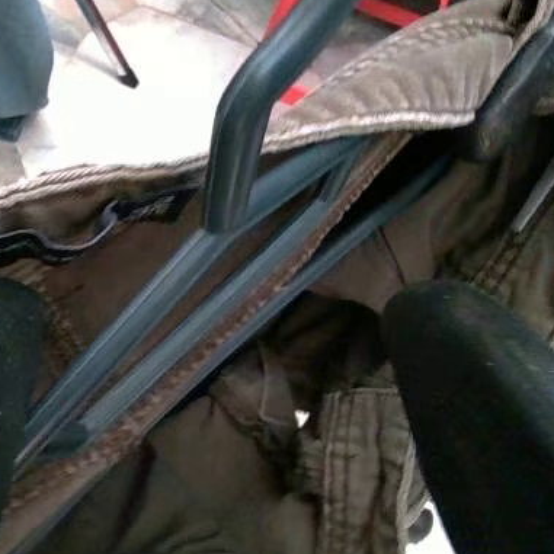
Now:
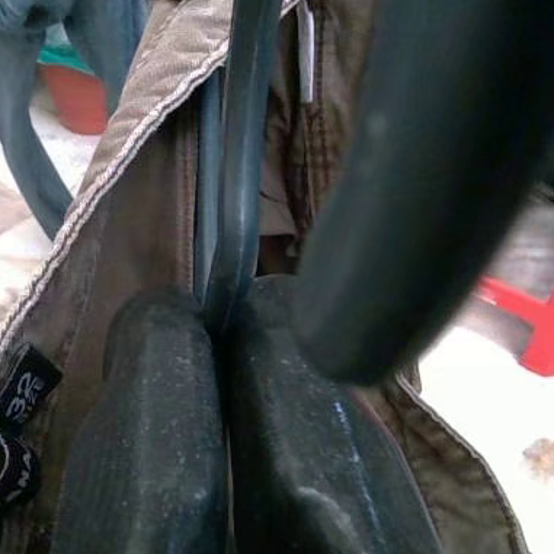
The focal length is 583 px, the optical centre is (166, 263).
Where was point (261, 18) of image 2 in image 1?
moved
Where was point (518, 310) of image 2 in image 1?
hidden
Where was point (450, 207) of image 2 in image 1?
on the gripper
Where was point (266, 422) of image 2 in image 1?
on the gripper
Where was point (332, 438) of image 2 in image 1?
on the gripper
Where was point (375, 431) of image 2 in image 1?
on the gripper
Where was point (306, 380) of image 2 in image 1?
on the gripper
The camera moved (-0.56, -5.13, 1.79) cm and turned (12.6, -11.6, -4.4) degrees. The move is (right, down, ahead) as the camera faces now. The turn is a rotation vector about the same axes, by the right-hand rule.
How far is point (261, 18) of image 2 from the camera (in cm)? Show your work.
Match in image 1: it moved, so can't triangulate
Estimated depth ≈ 7.9 cm
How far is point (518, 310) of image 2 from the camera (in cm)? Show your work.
Match in image 1: hidden, so can't triangulate
Estimated depth ≈ 92.7 cm
